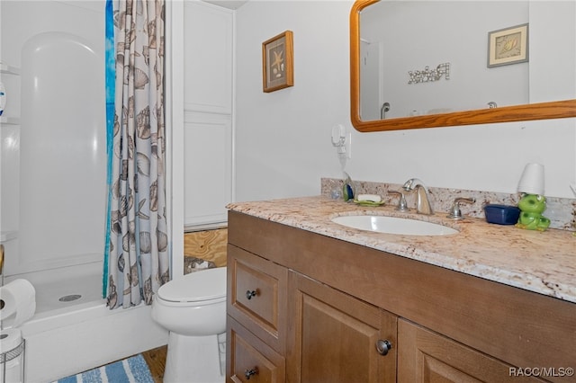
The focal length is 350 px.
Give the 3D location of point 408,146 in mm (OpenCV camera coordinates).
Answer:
(468, -177, 1346)

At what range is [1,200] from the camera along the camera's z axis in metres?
2.20

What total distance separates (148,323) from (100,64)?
73.5 inches

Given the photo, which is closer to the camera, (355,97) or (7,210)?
(355,97)

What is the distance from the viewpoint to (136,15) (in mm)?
1948

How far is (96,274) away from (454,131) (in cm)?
251

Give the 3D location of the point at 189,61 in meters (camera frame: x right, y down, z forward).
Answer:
(-0.65, -0.86, 2.28)

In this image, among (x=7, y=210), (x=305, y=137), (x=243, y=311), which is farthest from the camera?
(x=7, y=210)

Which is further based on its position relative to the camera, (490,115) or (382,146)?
(382,146)

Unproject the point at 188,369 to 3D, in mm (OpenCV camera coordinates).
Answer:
(-471, 847, 1639)

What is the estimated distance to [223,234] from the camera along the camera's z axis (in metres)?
2.45

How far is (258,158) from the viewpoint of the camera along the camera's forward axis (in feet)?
7.34

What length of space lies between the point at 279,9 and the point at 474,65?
1.28m

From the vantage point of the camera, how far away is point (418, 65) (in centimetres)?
130

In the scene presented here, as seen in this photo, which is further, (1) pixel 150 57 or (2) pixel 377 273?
(1) pixel 150 57

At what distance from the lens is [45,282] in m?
2.34

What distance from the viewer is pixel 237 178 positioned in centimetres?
248

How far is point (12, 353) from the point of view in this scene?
1.45m

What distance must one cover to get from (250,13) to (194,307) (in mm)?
1866

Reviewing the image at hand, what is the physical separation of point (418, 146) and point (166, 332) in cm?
180

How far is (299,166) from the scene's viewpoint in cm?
189

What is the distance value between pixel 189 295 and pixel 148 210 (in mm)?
620

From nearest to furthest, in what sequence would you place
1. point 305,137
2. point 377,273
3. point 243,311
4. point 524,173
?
point 377,273
point 524,173
point 243,311
point 305,137
